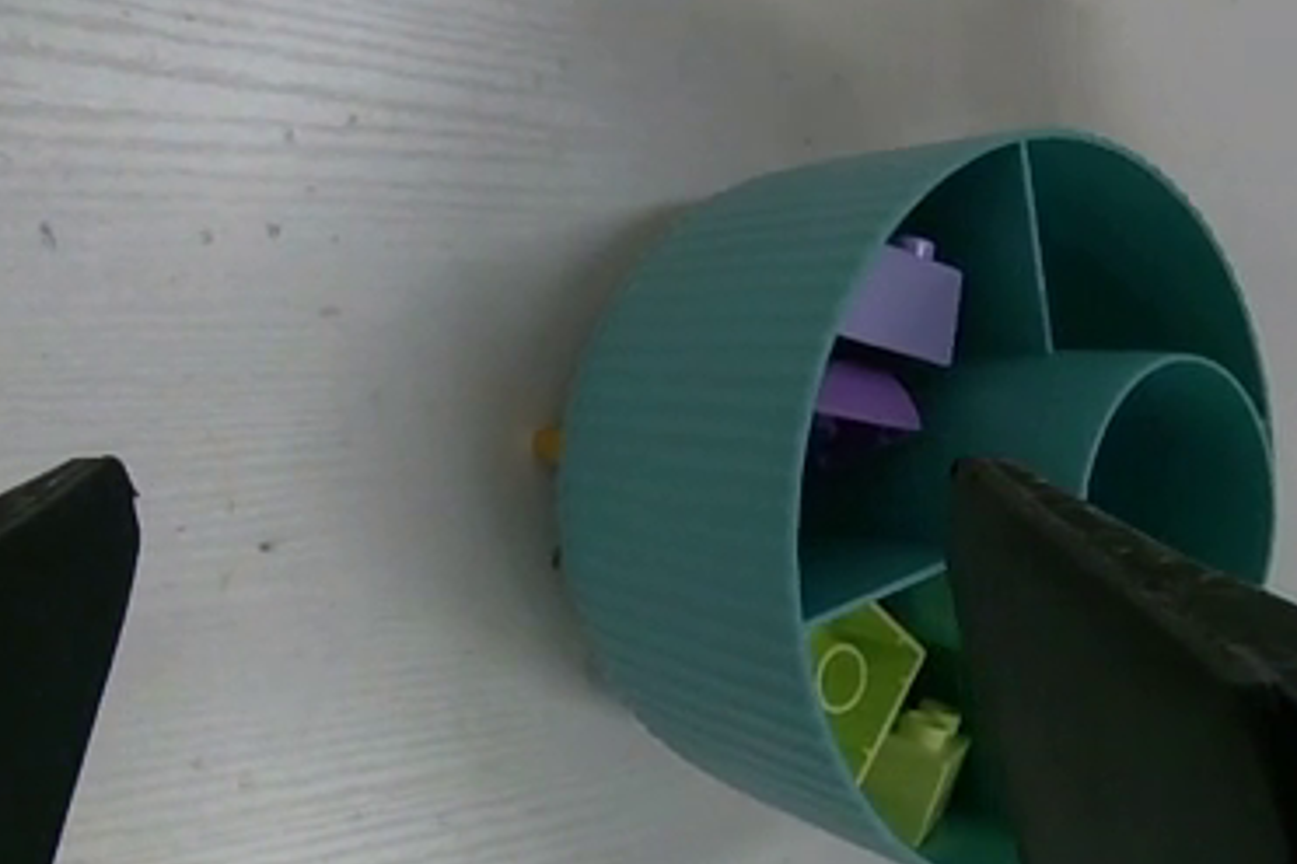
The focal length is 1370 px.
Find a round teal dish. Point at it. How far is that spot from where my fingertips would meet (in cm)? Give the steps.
Where the fingertips would meet: pixel (529, 487), depth ≈ 14.9 cm
Round teal dish: pixel (1106, 369), depth ≈ 24.6 cm
Forward = object depth - fingertip depth = 24.6 - 14.9 = 9.7 cm
Right of the fingertips ≈ 10.0 cm
Down from the fingertips ≈ -1.1 cm
Total distance = sqrt(forward^2 + right^2 + down^2) = sqrt(9.7^2 + 10.0^2 + (-1.1)^2) = 14.0 cm
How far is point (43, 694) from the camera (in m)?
0.127
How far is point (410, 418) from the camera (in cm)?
29.0
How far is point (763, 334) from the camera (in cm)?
23.9
